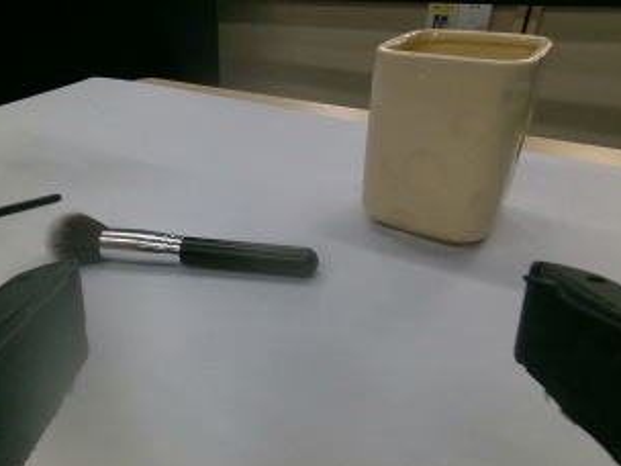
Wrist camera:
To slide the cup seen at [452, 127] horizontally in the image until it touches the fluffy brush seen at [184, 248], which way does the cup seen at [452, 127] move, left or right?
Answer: left
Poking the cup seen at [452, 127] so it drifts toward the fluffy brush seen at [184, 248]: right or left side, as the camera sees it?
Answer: right
